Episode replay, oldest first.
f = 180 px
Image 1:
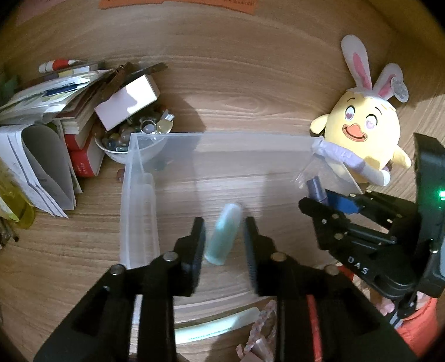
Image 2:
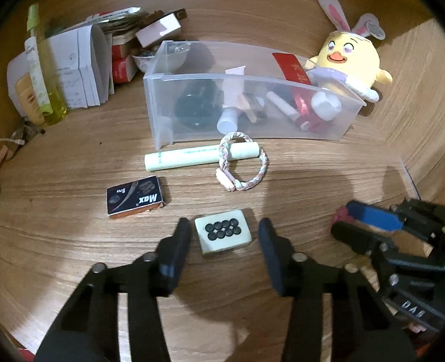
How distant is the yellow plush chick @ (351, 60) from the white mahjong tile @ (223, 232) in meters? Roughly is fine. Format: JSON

{"value_m": 0.37}

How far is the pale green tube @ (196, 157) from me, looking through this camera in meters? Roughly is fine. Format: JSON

{"value_m": 0.16}

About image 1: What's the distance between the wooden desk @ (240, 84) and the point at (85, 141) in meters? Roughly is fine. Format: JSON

{"value_m": 0.24}

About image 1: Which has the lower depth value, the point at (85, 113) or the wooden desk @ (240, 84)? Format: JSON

{"value": "point at (85, 113)"}

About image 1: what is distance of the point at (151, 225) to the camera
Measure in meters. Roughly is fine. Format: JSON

{"value_m": 0.18}

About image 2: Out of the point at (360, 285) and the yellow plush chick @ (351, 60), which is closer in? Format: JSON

{"value": "point at (360, 285)"}

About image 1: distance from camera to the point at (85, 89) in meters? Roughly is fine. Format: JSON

{"value_m": 0.13}

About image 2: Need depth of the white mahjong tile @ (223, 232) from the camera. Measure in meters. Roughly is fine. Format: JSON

{"value_m": 0.11}

